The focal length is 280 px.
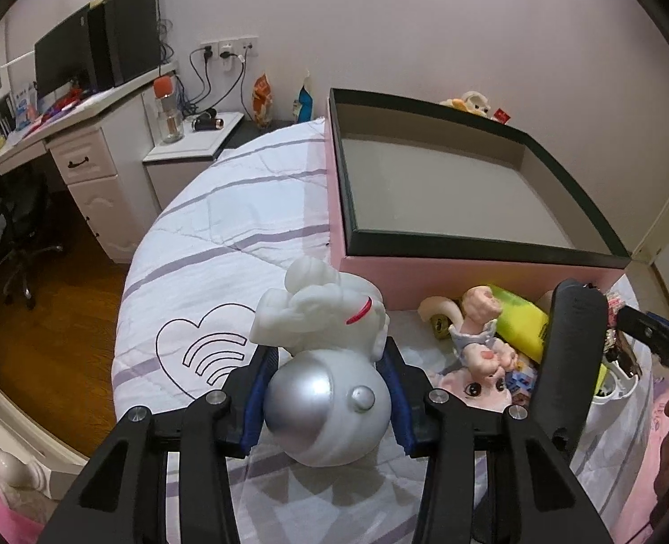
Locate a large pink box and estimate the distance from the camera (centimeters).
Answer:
(478, 274), 14.0 centimeters

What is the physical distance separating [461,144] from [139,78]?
1.02 metres

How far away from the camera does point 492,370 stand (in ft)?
0.31

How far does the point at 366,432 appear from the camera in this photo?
7.6 cm

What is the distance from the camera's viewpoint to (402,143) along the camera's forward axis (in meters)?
0.29

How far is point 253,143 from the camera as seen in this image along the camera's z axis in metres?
0.28

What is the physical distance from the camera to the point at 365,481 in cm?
9.9

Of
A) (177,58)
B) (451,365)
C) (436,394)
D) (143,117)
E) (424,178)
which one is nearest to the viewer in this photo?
(436,394)

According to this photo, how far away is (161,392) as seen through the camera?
112 mm

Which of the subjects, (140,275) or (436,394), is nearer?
(436,394)

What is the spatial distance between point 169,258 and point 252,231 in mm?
62

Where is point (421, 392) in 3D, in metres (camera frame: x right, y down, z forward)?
(0.028, 0.038, 0.079)

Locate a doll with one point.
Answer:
(478, 350)

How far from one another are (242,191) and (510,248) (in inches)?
7.80

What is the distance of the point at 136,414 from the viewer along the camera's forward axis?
5.8cm

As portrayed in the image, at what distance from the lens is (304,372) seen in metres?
0.08

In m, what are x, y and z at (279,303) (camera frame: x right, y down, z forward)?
(-0.018, 0.010, 0.089)

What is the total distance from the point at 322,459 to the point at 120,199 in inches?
40.32

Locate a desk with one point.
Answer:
[85,158]

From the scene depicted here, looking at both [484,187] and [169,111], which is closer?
[484,187]
